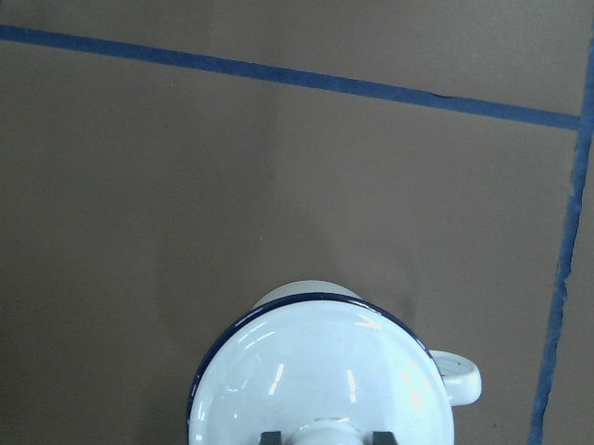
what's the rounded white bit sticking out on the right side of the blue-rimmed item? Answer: looks like a handle
How far from the camera would you say the point at x=316, y=372 is? Report lengths in metres. Leave out the unit. Answer: 0.159
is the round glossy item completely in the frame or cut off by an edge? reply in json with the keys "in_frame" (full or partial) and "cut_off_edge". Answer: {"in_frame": "partial", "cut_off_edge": "bottom"}
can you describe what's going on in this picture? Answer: it's a close look down at a plain brownish-grey surface marked with blue lines along the top and right. a shiny white round piece of kitchenware with a dark blue rim sits at the bottom, partly out of view. the rest of the surface is empty.
What's the length of the vector from the point at x=316, y=372 to the point at x=510, y=326? Report lengths in metres. Leave out the unit. Answer: 0.180
